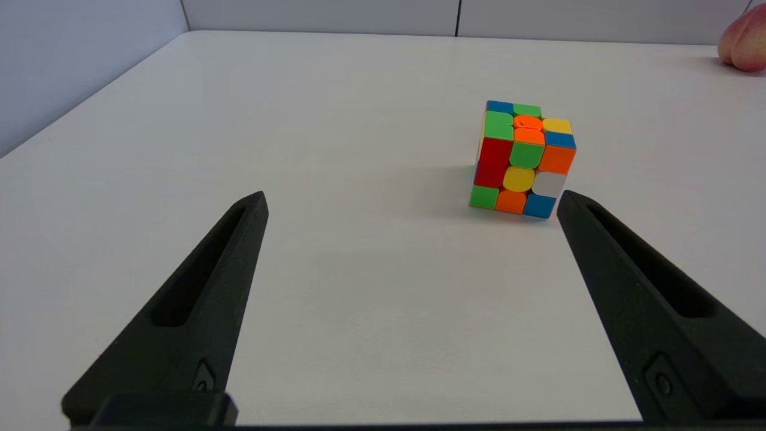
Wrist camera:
Operator: Does the right half of the photo contain less or more of the cube at column 528, row 148 than the left half?
Options: less | more
Robot: more
Operator: If a second camera were placed far out along the first camera's view direction, facing back at it, which object would it see as more distant, the cube at column 528, row 148 or the peach at column 743, row 39?
Options: the peach | the cube
Robot: the cube
Operator: To pass between the cube at column 528, row 148 and the peach at column 743, row 39 without going around either, which side of the peach at column 743, row 39 should the fingers skim past, left or right?
Options: right | left
Robot: left
Operator: Making a collage where they overlap and the real depth order is kept, which of the peach at column 743, row 39 or the cube at column 528, row 148 goes behind?
Options: the cube | the peach
Robot: the peach
